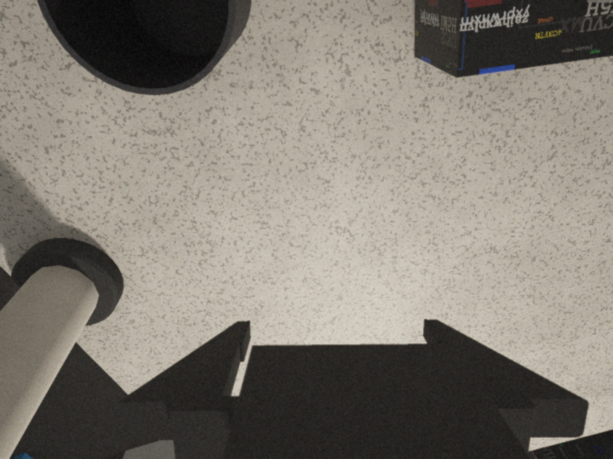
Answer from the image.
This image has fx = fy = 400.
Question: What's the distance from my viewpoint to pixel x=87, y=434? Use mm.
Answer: about 1667 millimetres

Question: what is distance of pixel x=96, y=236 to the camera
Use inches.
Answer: about 14.1 inches

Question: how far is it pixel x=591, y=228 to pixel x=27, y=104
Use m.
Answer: about 0.491 metres

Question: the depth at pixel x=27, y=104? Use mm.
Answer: about 298 millimetres

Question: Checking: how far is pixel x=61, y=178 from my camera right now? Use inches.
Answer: about 12.9 inches

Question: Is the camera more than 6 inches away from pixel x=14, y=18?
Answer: yes

